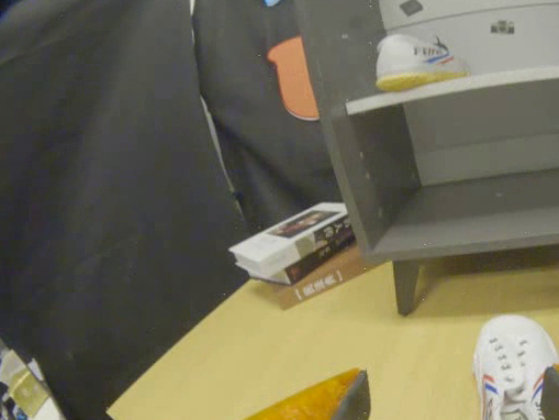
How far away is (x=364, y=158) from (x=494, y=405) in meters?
0.377

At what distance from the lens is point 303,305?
62.4 cm

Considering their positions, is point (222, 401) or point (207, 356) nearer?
point (222, 401)

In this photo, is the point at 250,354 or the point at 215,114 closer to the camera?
the point at 250,354

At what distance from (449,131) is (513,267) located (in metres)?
0.306

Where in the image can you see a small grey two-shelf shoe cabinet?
[491, 220]

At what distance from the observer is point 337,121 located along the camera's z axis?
1.401 ft

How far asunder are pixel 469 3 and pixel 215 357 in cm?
82.7

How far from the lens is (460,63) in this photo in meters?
0.408

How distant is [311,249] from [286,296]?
0.112 meters

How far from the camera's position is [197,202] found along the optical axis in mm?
1103

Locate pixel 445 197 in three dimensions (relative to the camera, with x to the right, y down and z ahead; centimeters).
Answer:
(27.1, -2.6, 53.7)

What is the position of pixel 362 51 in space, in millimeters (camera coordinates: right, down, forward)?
(101, -283, 492)

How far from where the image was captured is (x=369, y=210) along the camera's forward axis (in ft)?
1.519

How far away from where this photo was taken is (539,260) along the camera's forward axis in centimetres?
45.5

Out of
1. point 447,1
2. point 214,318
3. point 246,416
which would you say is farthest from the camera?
point 214,318

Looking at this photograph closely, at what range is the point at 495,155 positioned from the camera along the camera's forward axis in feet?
1.775

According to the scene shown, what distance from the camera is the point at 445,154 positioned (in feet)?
1.954
